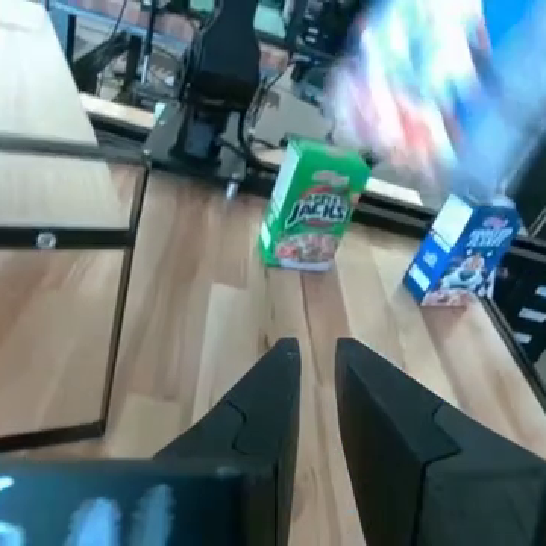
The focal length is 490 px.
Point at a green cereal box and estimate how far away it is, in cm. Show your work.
Pixel: (323, 173)
Edges: (294, 267), (332, 146)
Size in pixels = √((332 - 294)² + (267 - 146)²) = 127 px
Real size ≈ 12.8 cm
Depth = focal length · real size / size in pixels = 490 · 12.8 / 127 = 49.4 cm
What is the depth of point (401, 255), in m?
0.615
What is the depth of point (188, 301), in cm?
42.0
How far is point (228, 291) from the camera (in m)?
0.447
